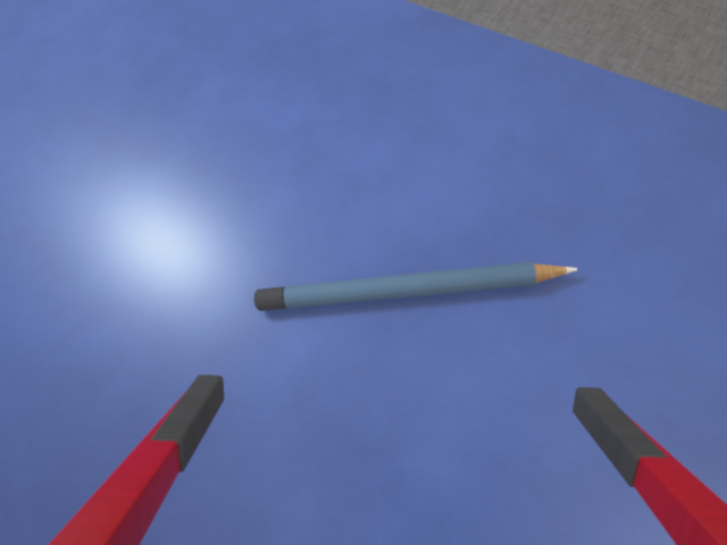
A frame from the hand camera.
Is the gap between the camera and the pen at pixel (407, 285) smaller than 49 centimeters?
Yep.
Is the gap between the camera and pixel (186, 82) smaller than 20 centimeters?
Nope.
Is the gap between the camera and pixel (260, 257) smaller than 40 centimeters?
Yep.
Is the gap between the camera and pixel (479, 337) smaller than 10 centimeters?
Nope.
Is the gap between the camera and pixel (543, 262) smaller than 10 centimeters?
Nope.
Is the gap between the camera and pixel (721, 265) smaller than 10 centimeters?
Nope.
